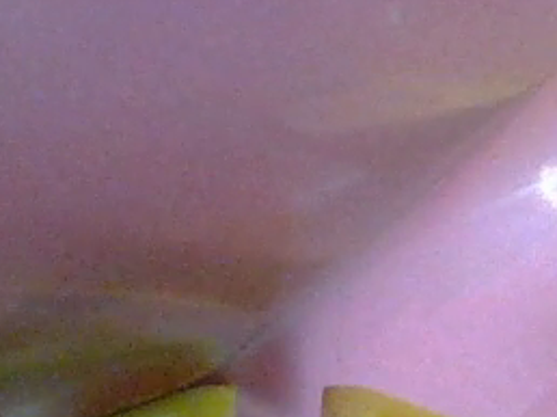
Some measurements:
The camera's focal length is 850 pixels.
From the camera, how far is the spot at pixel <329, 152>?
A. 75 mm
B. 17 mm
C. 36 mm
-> A. 75 mm
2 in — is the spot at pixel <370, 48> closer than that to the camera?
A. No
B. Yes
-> A. No
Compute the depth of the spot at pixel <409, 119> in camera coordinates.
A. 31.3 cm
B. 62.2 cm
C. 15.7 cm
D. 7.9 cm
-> D. 7.9 cm
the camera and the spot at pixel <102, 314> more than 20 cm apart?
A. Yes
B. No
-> B. No
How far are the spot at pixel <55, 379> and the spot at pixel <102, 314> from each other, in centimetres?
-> 0.7 cm
